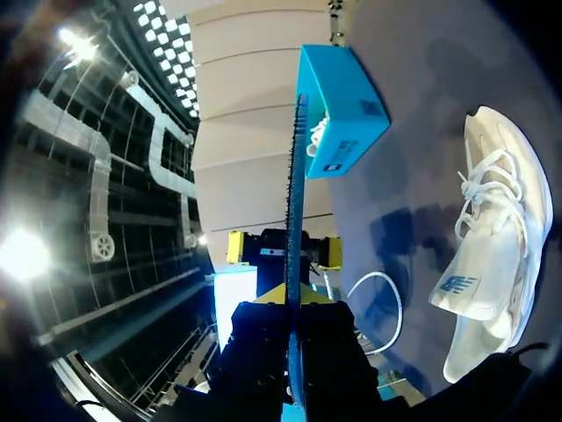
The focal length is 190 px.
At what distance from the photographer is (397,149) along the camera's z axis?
1.061 feet

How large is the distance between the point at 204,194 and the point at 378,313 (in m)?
1.834

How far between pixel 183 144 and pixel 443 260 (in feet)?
23.434

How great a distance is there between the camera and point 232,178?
1.755m

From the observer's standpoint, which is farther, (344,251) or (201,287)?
(201,287)

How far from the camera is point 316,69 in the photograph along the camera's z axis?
0.322m

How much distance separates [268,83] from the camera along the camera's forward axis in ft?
5.735

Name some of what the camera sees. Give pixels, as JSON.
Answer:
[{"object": "insole", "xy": [294, 202]}]

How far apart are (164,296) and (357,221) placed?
18.544ft

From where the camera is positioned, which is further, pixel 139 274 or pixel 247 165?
pixel 139 274

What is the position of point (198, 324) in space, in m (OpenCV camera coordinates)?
(-3.416, 3.913, 5.188)

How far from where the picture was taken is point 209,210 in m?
1.796

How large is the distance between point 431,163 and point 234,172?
1758 millimetres

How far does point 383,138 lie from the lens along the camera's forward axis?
1.192 ft

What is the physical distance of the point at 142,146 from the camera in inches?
136.99

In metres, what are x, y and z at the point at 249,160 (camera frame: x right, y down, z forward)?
(-0.434, -0.553, 1.740)

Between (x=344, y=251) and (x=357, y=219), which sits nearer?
(x=357, y=219)

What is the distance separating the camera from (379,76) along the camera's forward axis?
0.292 meters
